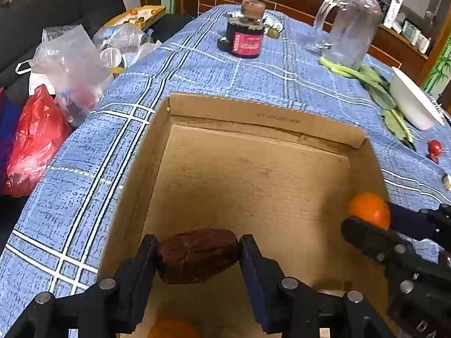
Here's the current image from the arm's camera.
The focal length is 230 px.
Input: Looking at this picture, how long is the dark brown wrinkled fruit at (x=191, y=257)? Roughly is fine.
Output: 4 centimeters
